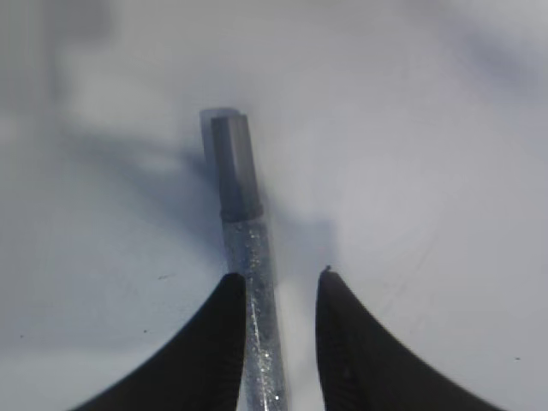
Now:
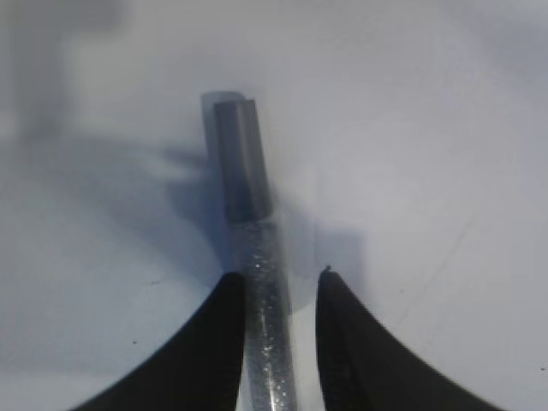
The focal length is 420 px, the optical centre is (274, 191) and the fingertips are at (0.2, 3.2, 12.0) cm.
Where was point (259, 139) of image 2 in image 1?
[250, 148]
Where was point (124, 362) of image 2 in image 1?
[137, 349]
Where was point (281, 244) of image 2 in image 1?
[269, 240]
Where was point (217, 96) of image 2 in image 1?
[215, 112]
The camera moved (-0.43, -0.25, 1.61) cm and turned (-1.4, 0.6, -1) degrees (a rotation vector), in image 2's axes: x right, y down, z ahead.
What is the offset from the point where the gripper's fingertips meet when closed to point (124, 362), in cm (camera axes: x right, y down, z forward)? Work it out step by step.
Same point in image 1: (137, 349)
Lens distortion: small
With the camera's turn undone = (137, 349) rotated by (1.4, -0.6, 1) degrees = (131, 335)
Disparity in y = 335 - 362 = -27 px
Pixels from centre = 335 - 191 = 144 px
Depth = (focal length * move down - pixels from centre * move ahead) / disparity = (420 * (-0.25) - 144 * 1.61) / (-27) = (-105 - 231.84) / (-27) = -336.84 / (-27) = 12.5 cm
Right of the camera = (x - centre x) * depth / focal length = (124 - 274) * 12.5 / 420 = -4.5 cm
Down from the camera = (y - centre y) * depth / focal length = (362 - 191) * 12.5 / 420 = 5.1 cm
Offset = (right, down, depth) - fingertips = (-4.5, 5.1, 12.5) - (0.2, 3.2, 12.0) = (-4.7, 1.9, 0.5) cm
Would closing now pinch that exact spot? no
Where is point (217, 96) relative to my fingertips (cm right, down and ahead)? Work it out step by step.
Same point in image 1: (215, 112)
Lens distortion: small
With the camera's turn undone = (215, 112) rotated by (1.4, -0.6, 1) degrees = (212, 100)
Disparity in x = 212 - 217 = -5 px, too small to triangulate
Estimated depth ~ 11.8 cm
Right of the camera = (x - centre x) * depth / focal length = (217 - 274) * 11.8 / 420 = -1.6 cm
Down from the camera = (y - centre y) * depth / focal length = (96 - 191) * 11.8 / 420 = -2.7 cm
Offset = (right, down, depth) - fingertips = (-1.6, -2.7, 11.8) - (0.2, 3.2, 12.0) = (-1.8, -5.9, -0.2) cm
Would closing now pinch that exact spot? no
